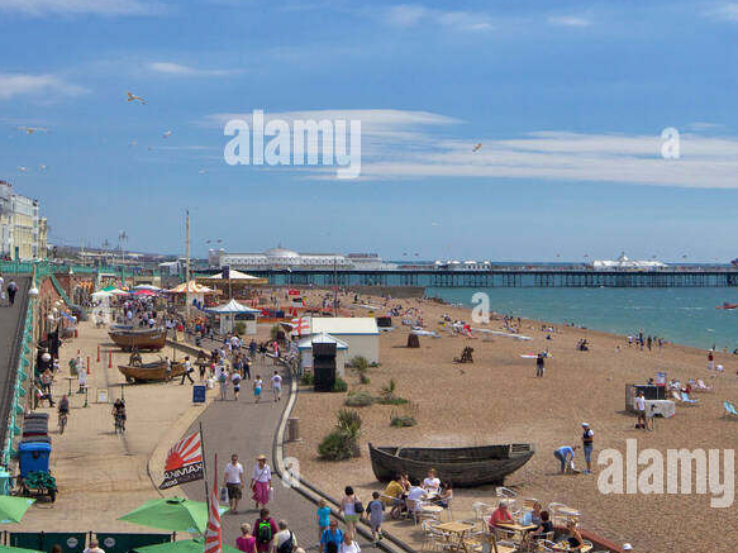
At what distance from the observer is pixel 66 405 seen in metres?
34.7

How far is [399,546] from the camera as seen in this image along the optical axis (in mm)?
19225

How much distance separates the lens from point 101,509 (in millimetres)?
21772

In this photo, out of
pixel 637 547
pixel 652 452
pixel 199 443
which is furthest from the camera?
pixel 652 452

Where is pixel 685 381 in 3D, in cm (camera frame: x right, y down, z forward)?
(1582, 521, 5364)

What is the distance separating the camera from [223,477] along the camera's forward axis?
2316cm

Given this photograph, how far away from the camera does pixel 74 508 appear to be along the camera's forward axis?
2190 cm

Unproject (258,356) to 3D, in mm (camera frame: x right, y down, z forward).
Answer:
(-5695, 4048, 52610)

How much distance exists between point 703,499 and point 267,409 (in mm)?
15375

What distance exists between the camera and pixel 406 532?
2103 centimetres

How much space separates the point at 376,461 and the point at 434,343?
46129 millimetres

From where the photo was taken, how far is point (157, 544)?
46.6 ft

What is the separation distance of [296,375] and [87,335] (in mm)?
28664

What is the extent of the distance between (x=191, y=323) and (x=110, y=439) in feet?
120

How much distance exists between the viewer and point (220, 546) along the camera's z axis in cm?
1095

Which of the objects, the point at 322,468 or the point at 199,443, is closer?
the point at 199,443

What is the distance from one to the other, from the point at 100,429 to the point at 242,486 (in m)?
12.3

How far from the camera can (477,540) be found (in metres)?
19.4

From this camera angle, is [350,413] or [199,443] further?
[350,413]

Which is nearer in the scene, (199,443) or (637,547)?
(199,443)

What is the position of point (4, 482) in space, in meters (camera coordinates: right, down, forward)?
(-7.05, 3.97, 19.65)

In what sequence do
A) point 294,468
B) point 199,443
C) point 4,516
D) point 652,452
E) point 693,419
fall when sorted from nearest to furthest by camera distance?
point 4,516 < point 199,443 < point 294,468 < point 652,452 < point 693,419

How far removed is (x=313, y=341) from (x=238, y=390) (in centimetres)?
488
